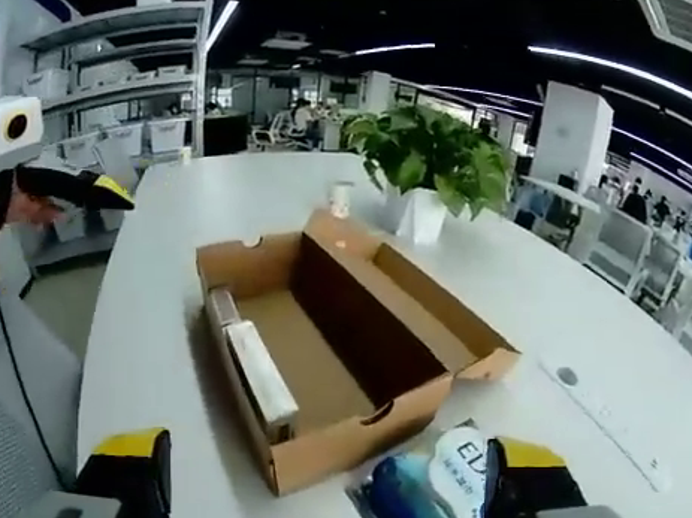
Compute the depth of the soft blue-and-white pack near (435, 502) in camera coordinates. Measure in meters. 0.155
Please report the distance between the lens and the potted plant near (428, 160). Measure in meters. 0.592
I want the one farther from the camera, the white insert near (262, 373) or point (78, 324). point (78, 324)
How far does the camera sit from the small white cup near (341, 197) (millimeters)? 760
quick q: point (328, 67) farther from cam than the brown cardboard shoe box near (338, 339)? yes
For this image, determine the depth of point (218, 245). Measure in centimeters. 38.0
